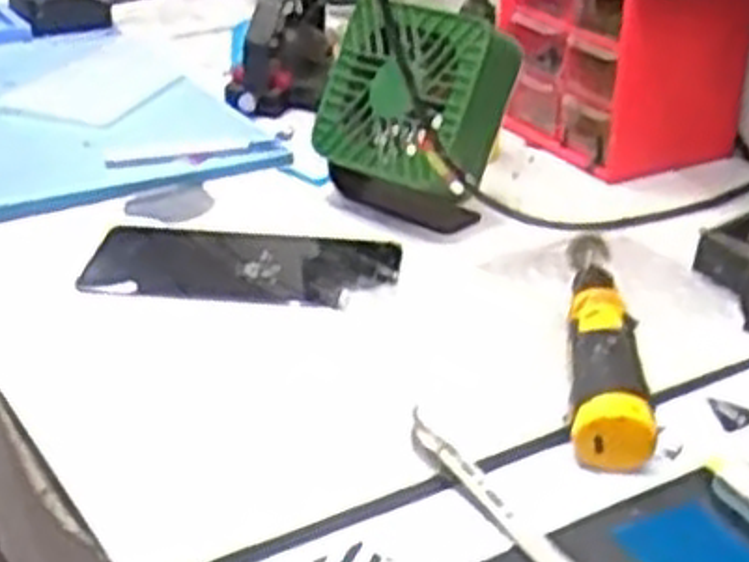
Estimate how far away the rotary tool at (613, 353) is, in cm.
53.8
